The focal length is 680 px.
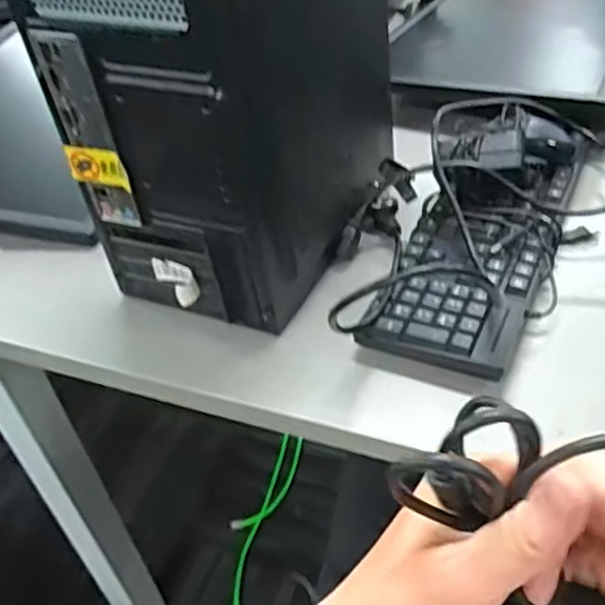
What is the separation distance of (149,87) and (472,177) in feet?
0.98

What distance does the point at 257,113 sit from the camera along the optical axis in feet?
1.55

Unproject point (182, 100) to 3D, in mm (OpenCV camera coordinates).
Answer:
(-81, -139, 469)

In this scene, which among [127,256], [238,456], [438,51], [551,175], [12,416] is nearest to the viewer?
[127,256]

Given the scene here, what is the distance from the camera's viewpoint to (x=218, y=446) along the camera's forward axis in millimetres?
1387

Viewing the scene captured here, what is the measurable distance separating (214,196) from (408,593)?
334 mm

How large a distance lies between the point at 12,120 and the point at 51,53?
82.8 cm

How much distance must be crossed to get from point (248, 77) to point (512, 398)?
0.992 feet

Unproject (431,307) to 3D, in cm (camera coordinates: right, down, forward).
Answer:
(10.6, 0.4, 54.4)

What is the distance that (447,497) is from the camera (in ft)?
0.85

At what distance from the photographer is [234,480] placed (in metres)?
1.40

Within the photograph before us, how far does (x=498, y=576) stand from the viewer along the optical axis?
24.1cm

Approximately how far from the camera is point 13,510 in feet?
4.55

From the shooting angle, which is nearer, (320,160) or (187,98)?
(187,98)

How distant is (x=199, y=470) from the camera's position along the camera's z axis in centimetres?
137.0

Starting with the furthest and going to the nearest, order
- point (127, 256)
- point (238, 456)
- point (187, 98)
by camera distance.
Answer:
1. point (238, 456)
2. point (127, 256)
3. point (187, 98)

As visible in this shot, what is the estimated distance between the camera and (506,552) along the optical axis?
0.24m

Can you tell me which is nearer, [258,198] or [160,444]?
[258,198]

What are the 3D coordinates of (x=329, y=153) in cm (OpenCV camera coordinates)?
(2.4, -13.0, 58.4)

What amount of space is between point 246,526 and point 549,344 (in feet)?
2.83

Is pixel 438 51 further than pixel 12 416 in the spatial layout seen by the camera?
Yes

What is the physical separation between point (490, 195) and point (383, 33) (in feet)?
0.61

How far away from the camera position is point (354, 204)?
651 millimetres
